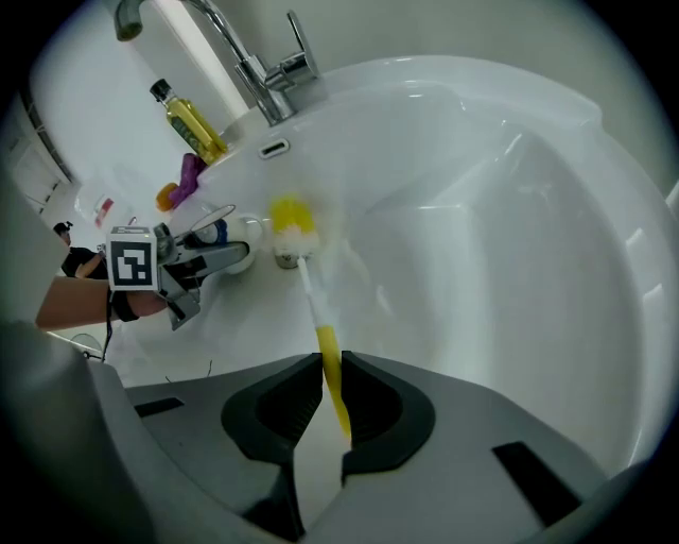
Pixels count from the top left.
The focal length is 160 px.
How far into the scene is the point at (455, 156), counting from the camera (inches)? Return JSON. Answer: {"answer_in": 5.1}
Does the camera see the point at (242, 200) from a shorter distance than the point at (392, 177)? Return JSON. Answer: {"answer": false}
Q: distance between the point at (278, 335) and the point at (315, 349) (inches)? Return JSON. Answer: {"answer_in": 2.3}
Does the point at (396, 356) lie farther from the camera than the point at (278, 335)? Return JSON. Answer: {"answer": false}
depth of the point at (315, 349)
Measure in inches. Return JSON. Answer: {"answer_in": 7.0}
